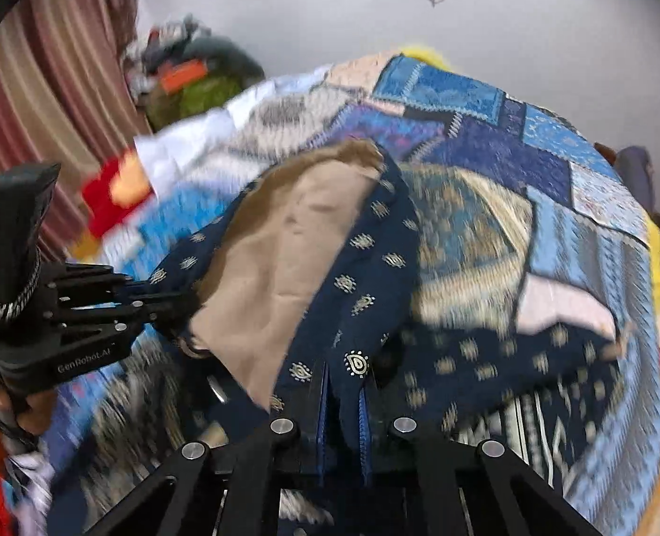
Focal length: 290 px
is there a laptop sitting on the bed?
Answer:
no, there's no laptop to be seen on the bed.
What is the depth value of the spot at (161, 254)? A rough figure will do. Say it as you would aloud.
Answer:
Thirty-eight centimetres
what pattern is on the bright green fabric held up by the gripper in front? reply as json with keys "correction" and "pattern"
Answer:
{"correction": "the fabric is navy, not bright green", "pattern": "small light-coloured printed motifs"}
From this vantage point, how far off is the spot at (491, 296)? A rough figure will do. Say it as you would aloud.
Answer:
Twenty-one centimetres
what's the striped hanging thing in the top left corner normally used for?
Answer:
it's a curtain, normally used to cover a window or block out light.
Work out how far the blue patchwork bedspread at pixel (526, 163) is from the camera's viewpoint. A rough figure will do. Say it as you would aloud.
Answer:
Thirty-one centimetres
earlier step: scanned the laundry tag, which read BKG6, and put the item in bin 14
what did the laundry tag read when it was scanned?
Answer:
it read BKG6
